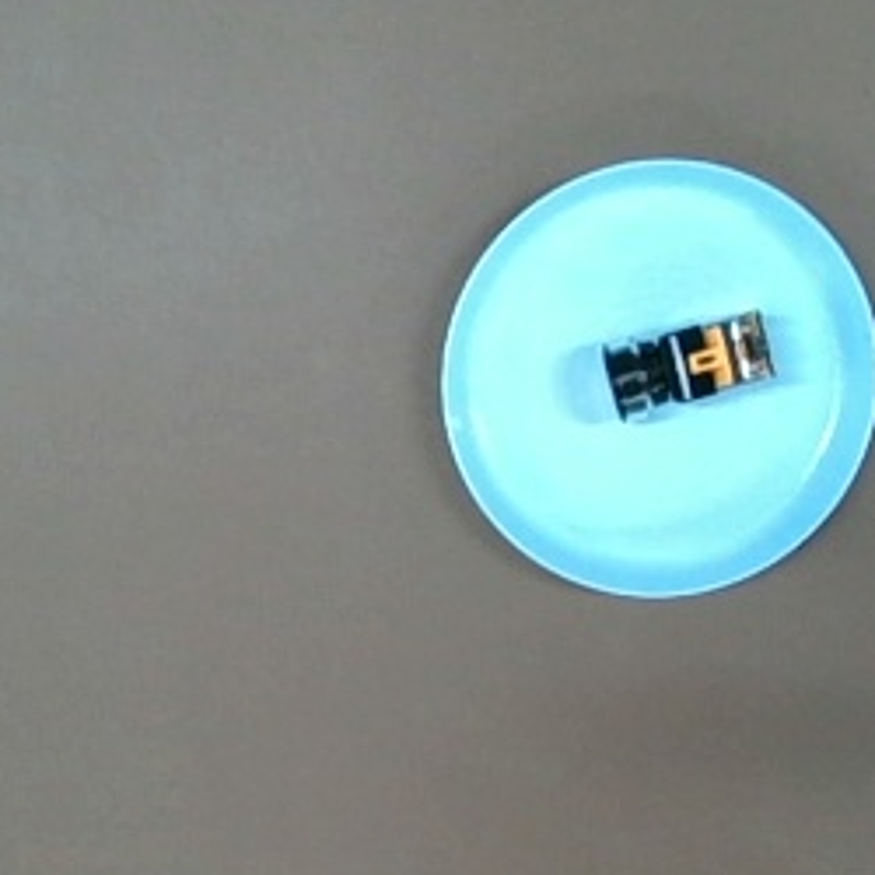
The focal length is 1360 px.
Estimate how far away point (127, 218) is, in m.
0.599
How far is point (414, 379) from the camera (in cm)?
60.4
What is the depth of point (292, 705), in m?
0.636
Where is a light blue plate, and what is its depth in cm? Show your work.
Pixel: (677, 502)
Opposite edges: (505, 533), (817, 221)
Span in the image = √((817 − 505)² + (533 − 221)²) = 441 px
True span ≈ 18.6 cm
Distance = focal length × true span / span in the image = 1360 × 18.6 / 441 = 57.4 cm
